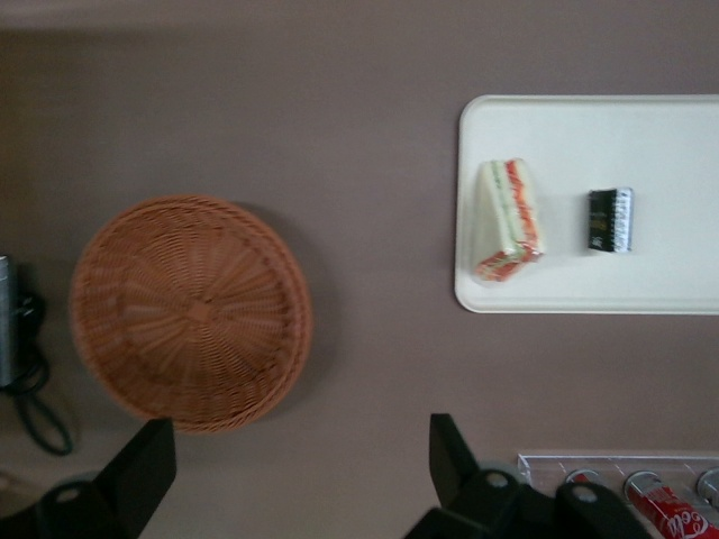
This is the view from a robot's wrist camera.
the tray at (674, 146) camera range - 53 centimeters
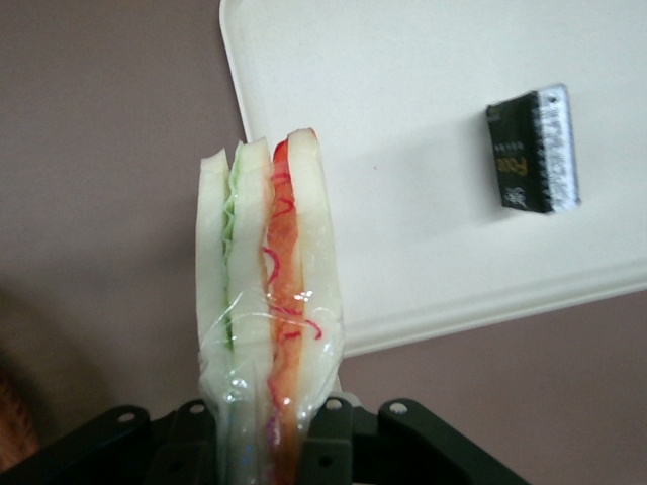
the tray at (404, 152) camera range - 28 centimeters
